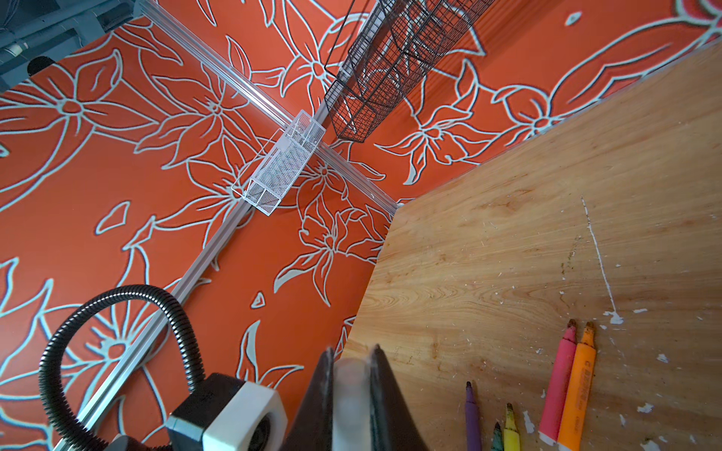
* **the purple pen near [473, 422] z-depth (meters):** 0.31
* **the pink pen near [558, 382] camera range (meters):** 0.27
* **distance from camera to the spot at pixel [142, 281] (meters):** 0.56
* **the spot at pixel [527, 19] depth value (meters):** 0.42
* **the spot at pixel [166, 93] farther than the spot at pixel [602, 220] by (meters):** 0.36
* **camera range to the spot at pixel [578, 174] (meters):** 0.39
* **line length the spot at pixel [527, 19] to the pink pen near [558, 382] (meters):** 0.51
* **the spot at pixel [513, 301] distance from lens (meters):** 0.37
